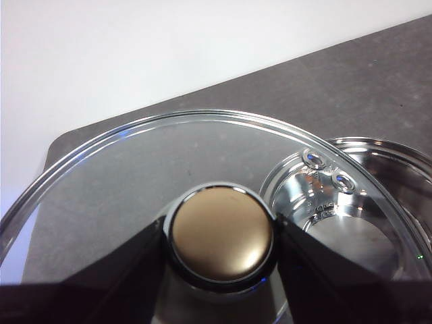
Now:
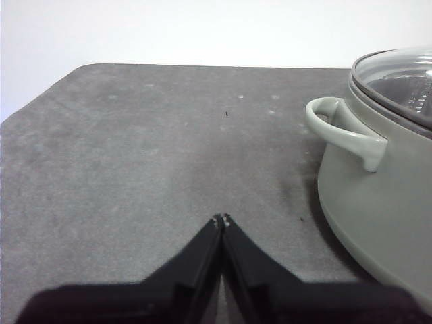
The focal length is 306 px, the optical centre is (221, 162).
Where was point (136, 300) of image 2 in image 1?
on the gripper
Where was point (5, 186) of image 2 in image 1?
hidden
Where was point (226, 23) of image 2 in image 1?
[166, 72]
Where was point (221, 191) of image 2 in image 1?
hidden
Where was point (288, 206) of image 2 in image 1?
hidden
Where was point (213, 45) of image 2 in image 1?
[162, 92]
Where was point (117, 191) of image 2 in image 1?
hidden
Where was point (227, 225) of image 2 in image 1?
on the gripper
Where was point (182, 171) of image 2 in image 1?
hidden
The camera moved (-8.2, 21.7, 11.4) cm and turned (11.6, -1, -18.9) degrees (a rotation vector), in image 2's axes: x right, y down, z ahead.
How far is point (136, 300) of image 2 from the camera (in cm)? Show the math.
Match in image 1: it moves with the camera, so can't triangulate
Depth ~ 5.3 cm
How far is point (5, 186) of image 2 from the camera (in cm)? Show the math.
Match in image 1: hidden, so can't triangulate
Depth ~ 33.9 cm
